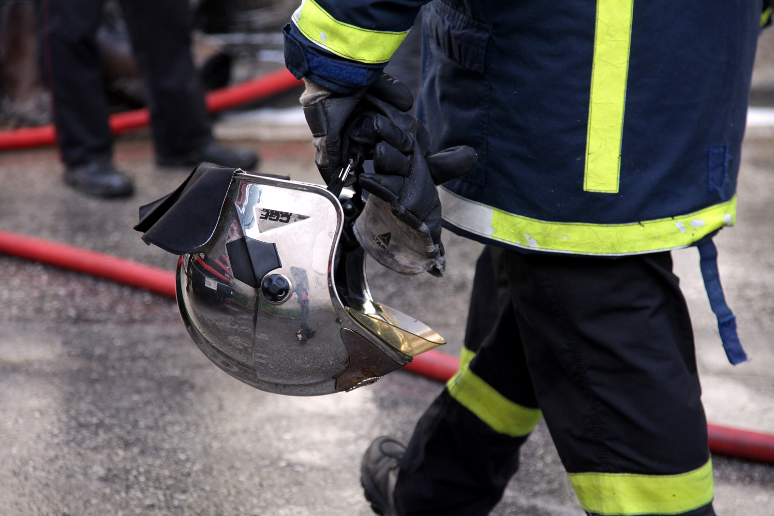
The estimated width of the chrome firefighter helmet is one foot.
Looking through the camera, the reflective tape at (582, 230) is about four feet away.
